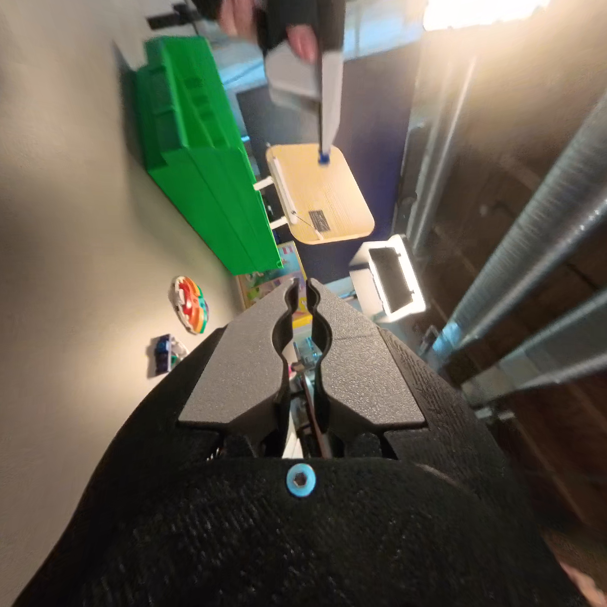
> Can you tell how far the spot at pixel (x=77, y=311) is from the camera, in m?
Roughly 0.135 metres
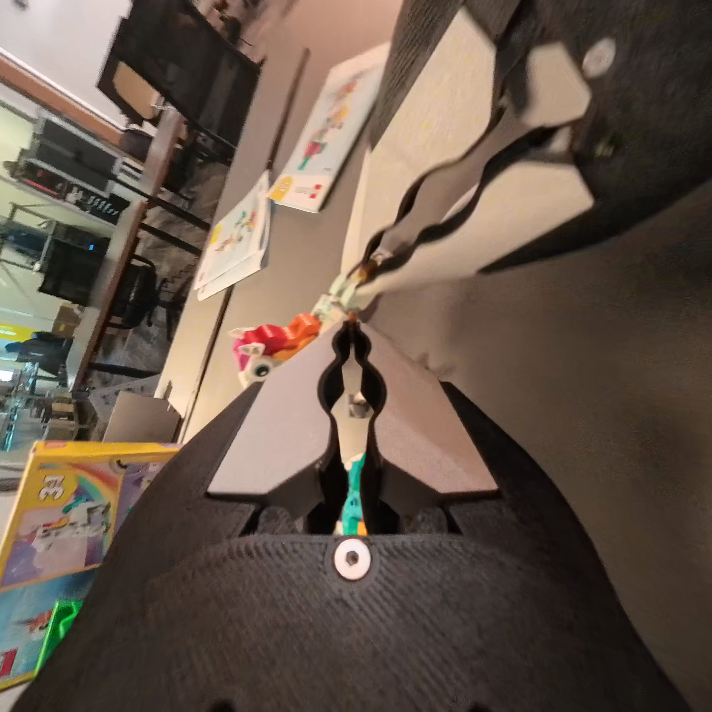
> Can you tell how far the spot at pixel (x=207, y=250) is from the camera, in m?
Roughly 0.496 metres
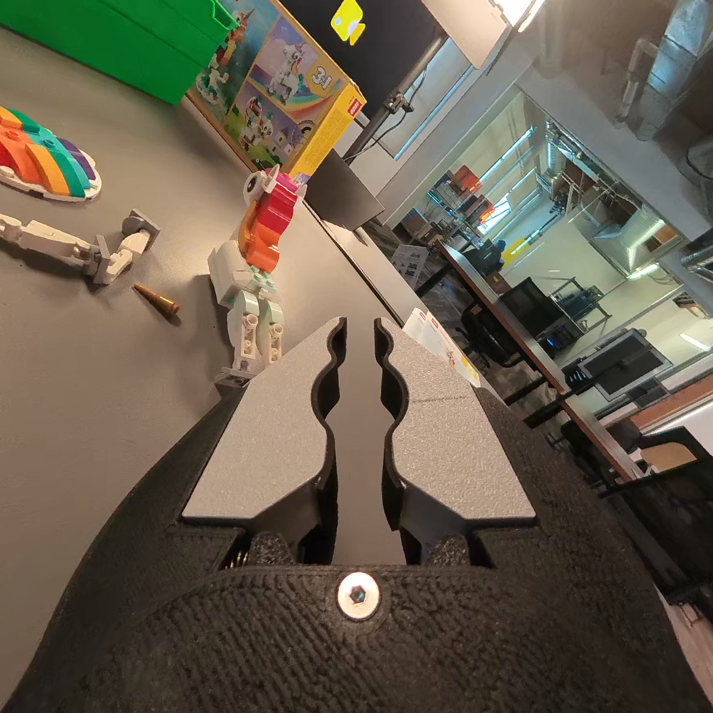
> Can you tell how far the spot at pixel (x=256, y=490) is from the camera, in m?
Roughly 0.070 metres
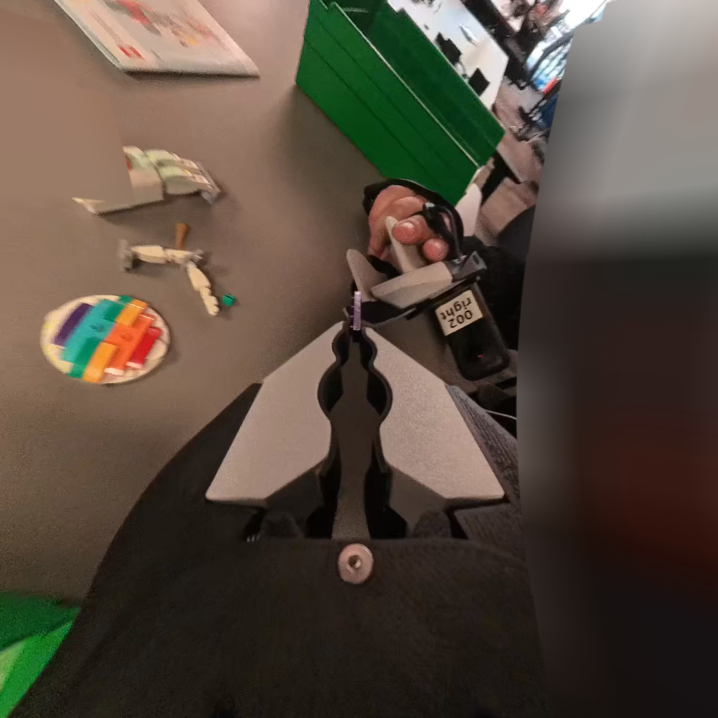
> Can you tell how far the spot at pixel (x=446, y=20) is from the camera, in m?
Roughly 1.530 metres
